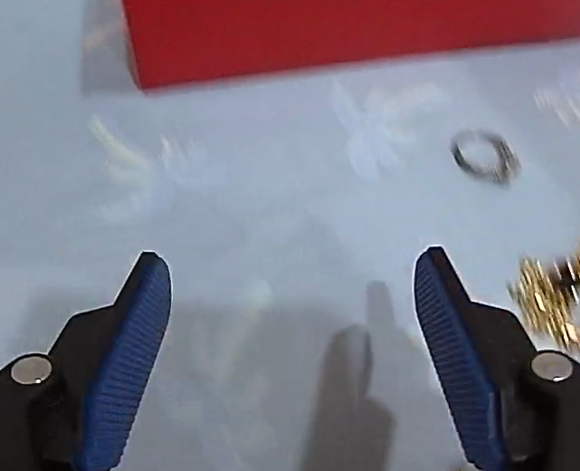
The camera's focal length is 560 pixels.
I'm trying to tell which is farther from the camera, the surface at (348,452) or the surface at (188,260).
The surface at (188,260)
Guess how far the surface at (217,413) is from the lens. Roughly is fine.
139 millimeters
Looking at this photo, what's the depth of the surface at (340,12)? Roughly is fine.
182 millimeters
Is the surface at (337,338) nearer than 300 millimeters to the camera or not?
Yes
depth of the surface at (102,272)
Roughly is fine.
157 millimeters
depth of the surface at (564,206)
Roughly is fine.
177 millimeters
